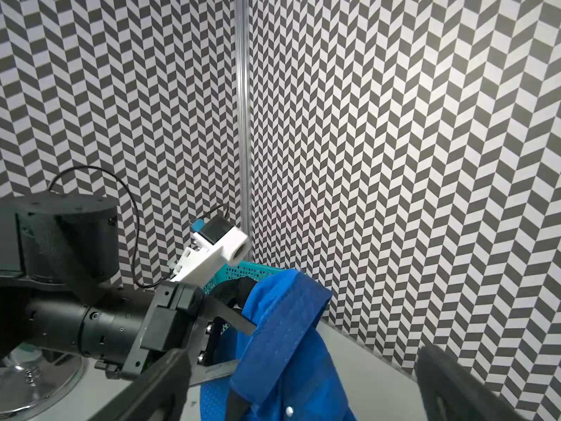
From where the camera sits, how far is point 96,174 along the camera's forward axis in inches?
22.54

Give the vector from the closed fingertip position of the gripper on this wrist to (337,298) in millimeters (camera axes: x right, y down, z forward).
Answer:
(152, 173, 549)

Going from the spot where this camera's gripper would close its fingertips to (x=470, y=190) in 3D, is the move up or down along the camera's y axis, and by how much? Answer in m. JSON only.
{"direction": "up", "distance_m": 0.084}

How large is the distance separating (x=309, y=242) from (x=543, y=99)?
502 mm

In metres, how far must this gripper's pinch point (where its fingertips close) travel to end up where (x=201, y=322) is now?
0.14

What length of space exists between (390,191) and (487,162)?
15.6cm

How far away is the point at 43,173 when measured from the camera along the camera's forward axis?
0.51 metres

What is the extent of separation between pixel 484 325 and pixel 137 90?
87.8 cm

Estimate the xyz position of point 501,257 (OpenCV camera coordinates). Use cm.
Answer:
(35.9, 7.1, 38.3)

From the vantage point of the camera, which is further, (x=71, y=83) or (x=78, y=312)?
(x=71, y=83)

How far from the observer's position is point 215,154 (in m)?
0.78

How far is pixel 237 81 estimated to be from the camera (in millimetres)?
767

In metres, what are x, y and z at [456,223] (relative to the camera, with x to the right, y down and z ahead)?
(0.312, 0.022, 0.419)

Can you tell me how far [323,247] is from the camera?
2.115ft

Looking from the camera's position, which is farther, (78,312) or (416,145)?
(416,145)

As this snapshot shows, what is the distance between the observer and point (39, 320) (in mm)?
195

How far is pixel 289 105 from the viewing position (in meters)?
0.64

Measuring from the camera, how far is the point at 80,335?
195 mm

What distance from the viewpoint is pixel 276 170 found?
727 millimetres

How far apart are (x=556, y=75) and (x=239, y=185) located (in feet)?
2.48

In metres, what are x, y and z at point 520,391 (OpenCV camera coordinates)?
(0.407, 0.286, 0.393)

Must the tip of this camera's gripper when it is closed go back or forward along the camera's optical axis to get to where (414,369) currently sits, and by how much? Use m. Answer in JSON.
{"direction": "back", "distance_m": 0.022}

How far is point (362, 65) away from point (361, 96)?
0.06 metres

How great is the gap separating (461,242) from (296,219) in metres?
0.39

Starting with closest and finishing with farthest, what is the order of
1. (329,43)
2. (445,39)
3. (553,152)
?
(553,152), (445,39), (329,43)

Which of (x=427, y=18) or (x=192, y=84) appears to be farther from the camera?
(x=192, y=84)

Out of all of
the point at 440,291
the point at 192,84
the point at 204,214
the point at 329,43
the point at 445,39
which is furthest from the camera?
the point at 204,214
